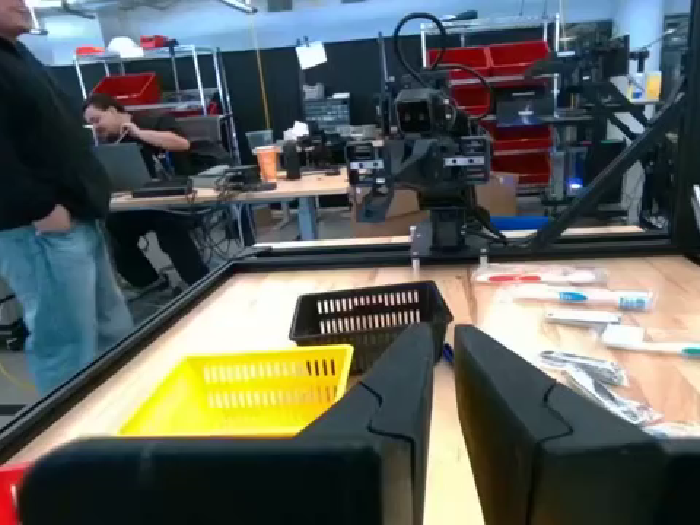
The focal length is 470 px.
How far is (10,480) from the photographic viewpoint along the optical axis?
0.315 meters

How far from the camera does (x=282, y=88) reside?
384.5cm

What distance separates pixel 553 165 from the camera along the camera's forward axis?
3.338m

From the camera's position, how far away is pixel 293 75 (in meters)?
3.814

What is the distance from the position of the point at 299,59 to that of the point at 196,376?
371.2 cm

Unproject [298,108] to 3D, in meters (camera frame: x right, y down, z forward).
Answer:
(-0.403, -1.231, 3.850)

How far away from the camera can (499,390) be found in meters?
0.070

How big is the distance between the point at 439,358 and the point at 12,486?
336 mm

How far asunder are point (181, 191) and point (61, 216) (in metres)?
0.992

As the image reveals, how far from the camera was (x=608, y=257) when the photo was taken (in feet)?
2.282

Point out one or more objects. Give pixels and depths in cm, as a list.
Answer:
- person (10, 174): 128.3 cm

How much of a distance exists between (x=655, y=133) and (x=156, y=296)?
325.9 centimetres

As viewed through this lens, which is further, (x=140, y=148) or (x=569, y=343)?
(x=140, y=148)

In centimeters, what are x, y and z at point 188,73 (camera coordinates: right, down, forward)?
(-130.7, -154.8, 402.7)

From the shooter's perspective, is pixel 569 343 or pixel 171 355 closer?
pixel 569 343

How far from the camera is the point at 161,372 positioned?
521mm

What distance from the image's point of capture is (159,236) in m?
2.884

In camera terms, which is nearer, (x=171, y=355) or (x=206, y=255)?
(x=171, y=355)
